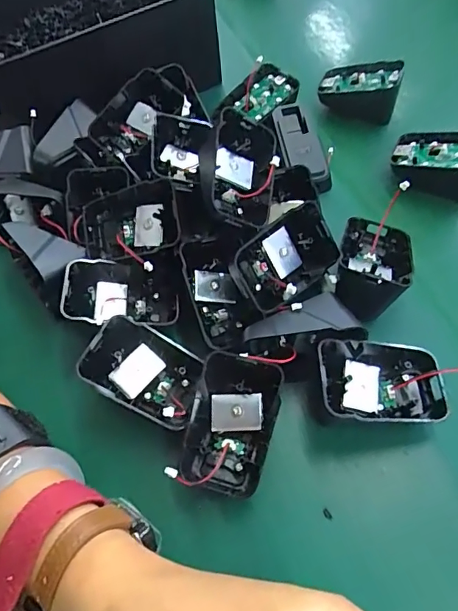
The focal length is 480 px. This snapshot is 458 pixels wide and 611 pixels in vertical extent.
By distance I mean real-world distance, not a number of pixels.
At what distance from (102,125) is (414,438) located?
0.992 feet

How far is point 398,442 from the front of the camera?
0.272 metres

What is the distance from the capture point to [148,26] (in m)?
0.378

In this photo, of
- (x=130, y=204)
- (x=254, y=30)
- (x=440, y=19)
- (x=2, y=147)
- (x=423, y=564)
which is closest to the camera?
(x=423, y=564)

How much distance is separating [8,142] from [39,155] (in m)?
0.031

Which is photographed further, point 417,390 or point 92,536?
point 417,390

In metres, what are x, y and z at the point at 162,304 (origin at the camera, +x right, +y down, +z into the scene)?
(-0.044, -0.001, 0.316)

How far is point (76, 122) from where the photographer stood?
394mm

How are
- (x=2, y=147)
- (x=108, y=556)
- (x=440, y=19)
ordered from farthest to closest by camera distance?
(x=440, y=19) > (x=2, y=147) > (x=108, y=556)

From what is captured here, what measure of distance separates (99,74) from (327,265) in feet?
0.820

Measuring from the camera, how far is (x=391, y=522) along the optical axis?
0.274 m

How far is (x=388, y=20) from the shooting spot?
0.877 meters

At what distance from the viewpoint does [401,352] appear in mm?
266

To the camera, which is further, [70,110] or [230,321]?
[70,110]

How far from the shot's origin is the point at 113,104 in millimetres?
359

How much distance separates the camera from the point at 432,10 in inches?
31.24

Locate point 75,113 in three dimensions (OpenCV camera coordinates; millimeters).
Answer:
(-123, -154, 385)

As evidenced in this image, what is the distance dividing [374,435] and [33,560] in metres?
0.184

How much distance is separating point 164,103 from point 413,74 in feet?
2.253

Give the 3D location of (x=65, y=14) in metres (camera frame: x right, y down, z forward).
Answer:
(-0.161, -0.287, 0.473)

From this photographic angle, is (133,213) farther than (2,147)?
No

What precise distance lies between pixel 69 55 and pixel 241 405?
29.0cm

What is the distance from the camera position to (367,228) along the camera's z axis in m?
0.328
